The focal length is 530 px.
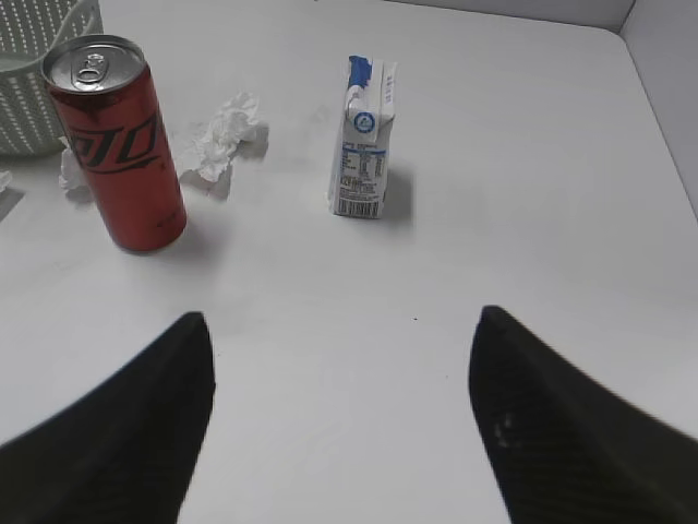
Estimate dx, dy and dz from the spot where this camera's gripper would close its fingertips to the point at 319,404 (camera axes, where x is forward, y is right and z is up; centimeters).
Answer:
(20.8, -1.9, -7.4)

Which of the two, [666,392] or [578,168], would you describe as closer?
[666,392]

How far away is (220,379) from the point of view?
0.333 metres

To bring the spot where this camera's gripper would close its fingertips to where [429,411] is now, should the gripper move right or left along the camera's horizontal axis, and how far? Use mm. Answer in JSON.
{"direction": "right", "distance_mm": 49}

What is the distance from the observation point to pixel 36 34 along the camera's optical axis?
0.507 meters

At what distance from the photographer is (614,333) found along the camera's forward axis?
0.377 meters

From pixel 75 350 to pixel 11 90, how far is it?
18.3 centimetres

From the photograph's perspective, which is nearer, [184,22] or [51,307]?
[51,307]

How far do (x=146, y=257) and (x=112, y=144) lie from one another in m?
0.103

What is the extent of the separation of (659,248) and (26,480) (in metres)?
0.463

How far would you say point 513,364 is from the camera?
9.7 cm

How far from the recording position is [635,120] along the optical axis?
530 mm

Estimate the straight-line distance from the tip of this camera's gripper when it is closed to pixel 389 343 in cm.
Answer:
24.2

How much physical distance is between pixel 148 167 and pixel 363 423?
0.204 m

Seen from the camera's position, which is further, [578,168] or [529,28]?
[529,28]

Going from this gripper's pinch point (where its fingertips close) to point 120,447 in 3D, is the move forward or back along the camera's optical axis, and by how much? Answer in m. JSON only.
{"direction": "back", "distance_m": 0.048}

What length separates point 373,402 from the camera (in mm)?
332

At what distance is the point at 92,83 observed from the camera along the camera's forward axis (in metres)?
0.285

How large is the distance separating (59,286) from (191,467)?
12.11 inches

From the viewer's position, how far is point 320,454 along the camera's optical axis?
31.0 centimetres

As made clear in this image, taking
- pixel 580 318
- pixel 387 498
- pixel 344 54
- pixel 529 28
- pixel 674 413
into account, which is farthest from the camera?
pixel 529 28

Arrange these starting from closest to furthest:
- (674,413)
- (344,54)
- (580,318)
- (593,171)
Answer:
(674,413), (580,318), (593,171), (344,54)

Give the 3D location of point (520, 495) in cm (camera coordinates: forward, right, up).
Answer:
(9.7, 3.0, -4.5)

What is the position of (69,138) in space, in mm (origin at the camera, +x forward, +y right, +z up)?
(311, -163, 60)

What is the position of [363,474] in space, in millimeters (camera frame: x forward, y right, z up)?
(306, 7, -132)

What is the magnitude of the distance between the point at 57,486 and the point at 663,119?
591 mm

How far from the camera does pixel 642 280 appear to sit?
408mm
